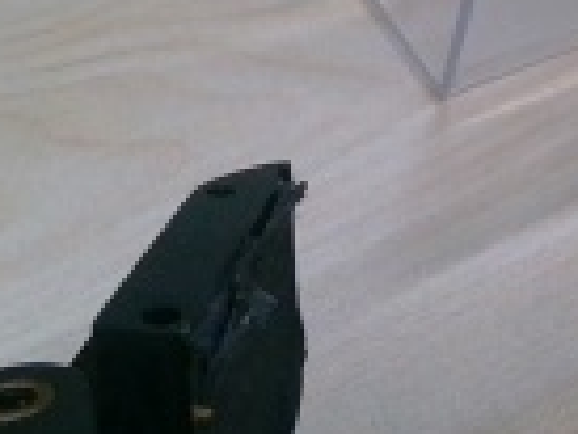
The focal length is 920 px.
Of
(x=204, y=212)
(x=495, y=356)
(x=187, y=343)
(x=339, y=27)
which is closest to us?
(x=187, y=343)

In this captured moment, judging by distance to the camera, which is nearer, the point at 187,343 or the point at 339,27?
the point at 187,343

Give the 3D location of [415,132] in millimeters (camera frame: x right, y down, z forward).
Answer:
(25, -17, 180)

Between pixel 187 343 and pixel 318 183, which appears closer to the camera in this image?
pixel 187 343

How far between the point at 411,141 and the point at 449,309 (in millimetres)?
37

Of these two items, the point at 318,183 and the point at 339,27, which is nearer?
the point at 318,183

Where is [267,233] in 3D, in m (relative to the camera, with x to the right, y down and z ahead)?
(-0.002, 0.002, 0.089)

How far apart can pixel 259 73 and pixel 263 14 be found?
0.053 feet

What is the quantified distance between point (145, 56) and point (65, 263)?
4.8 centimetres

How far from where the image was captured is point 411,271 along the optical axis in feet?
0.537

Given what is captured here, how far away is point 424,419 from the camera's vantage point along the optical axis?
0.490ft

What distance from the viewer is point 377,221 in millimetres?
169

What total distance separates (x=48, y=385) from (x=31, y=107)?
11.6cm

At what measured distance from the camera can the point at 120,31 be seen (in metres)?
0.192

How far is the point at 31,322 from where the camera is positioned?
15.8cm

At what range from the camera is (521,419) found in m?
0.149

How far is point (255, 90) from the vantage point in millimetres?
185

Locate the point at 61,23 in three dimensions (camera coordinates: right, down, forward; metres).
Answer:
(-0.044, -0.039, 0.193)

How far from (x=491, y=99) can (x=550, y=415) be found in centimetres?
6.8

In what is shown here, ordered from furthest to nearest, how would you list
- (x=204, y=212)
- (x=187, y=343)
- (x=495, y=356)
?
(x=495, y=356)
(x=204, y=212)
(x=187, y=343)

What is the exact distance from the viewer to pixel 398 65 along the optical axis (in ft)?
0.622

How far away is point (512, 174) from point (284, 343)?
0.319 ft

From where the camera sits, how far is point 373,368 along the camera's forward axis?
0.154 metres
